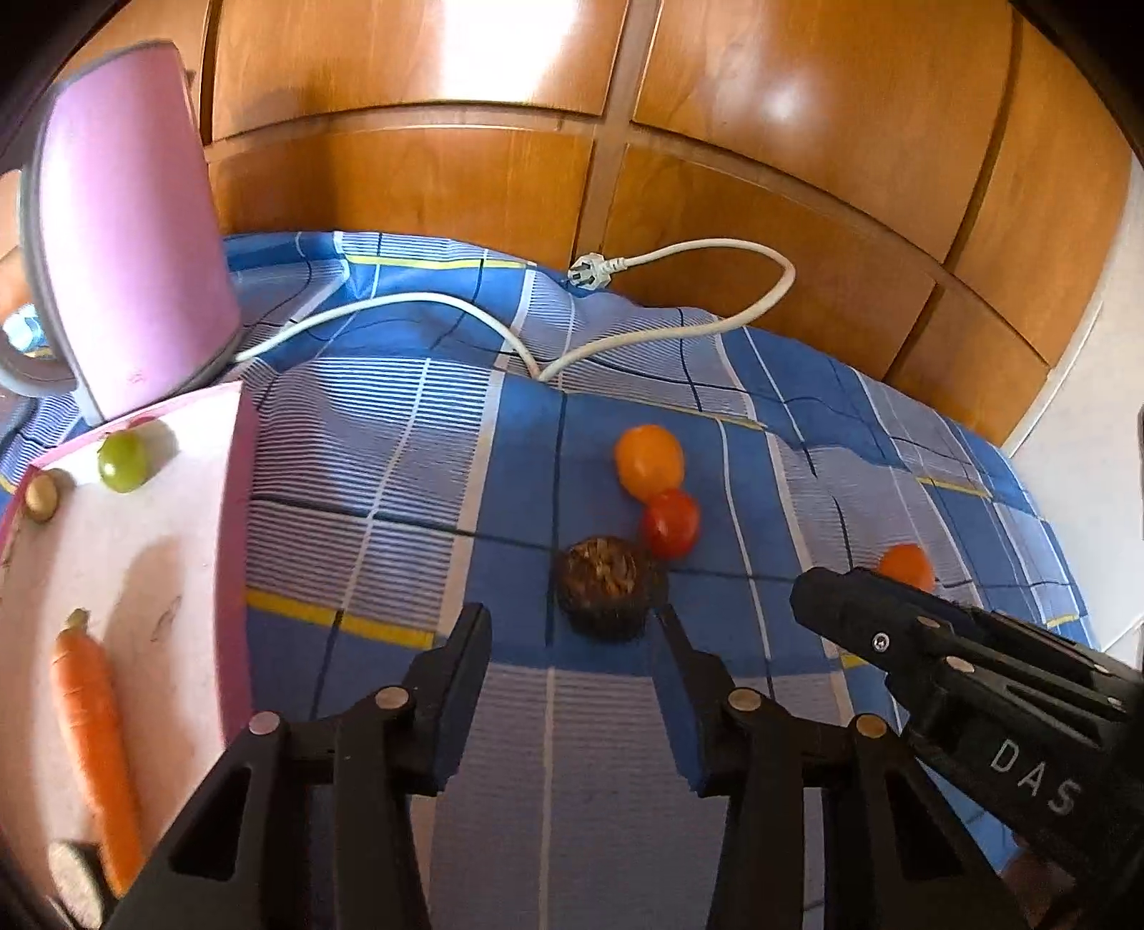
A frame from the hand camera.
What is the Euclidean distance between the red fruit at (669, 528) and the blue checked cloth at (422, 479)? About 109 millimetres
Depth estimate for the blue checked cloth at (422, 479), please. About 188 millimetres
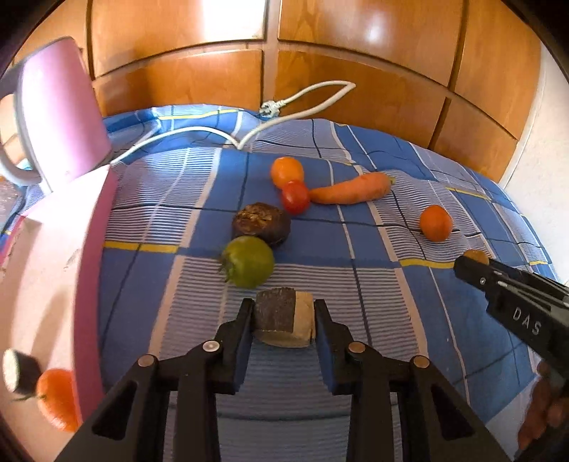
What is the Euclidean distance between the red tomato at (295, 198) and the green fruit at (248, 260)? About 82 millimetres
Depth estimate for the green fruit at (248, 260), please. About 125 millimetres
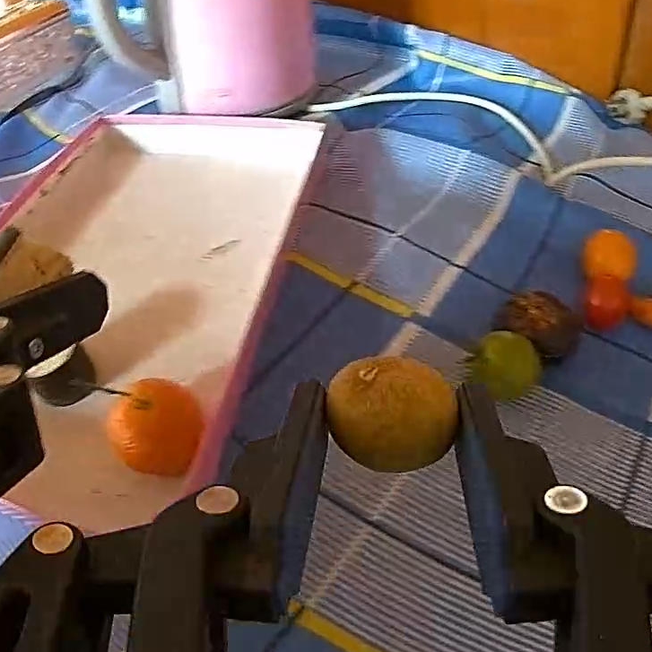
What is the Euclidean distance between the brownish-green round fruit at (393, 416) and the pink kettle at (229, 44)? About 350 millimetres
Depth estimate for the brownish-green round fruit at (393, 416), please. About 105 millimetres
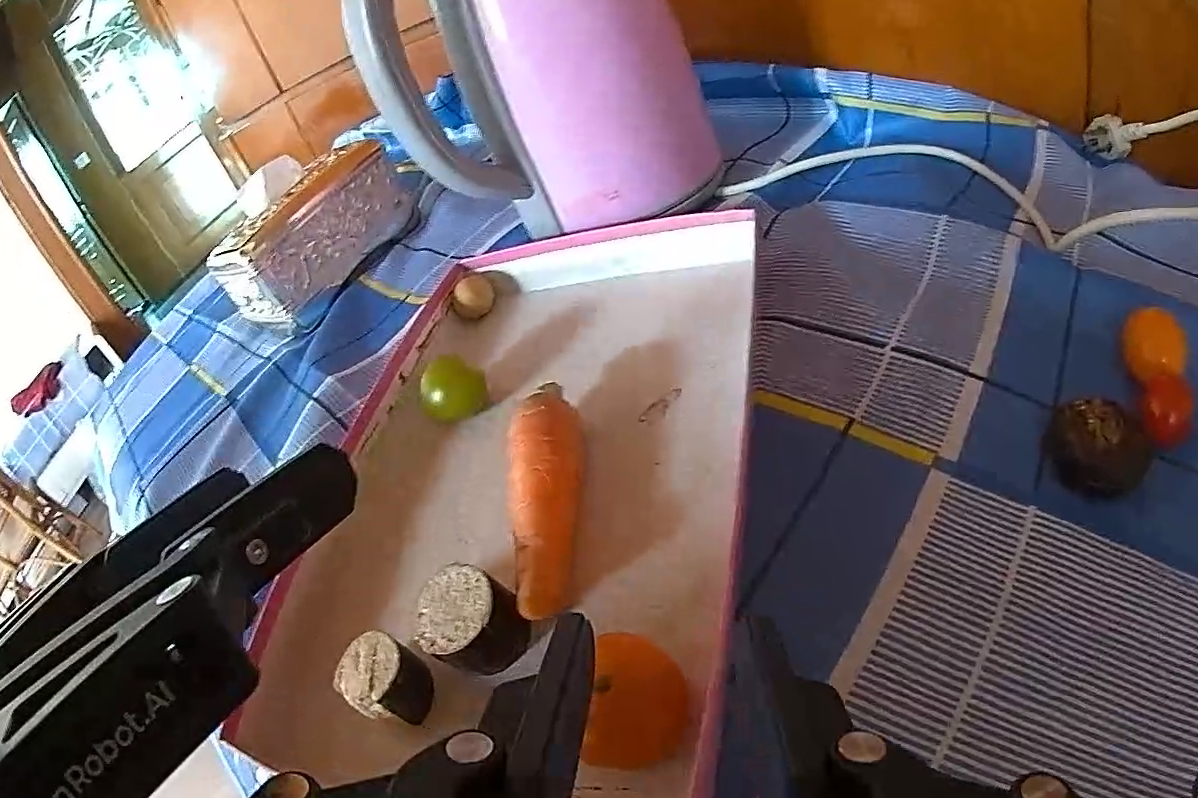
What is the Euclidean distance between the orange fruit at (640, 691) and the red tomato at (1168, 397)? About 229 millimetres
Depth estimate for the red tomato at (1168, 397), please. About 185 millimetres
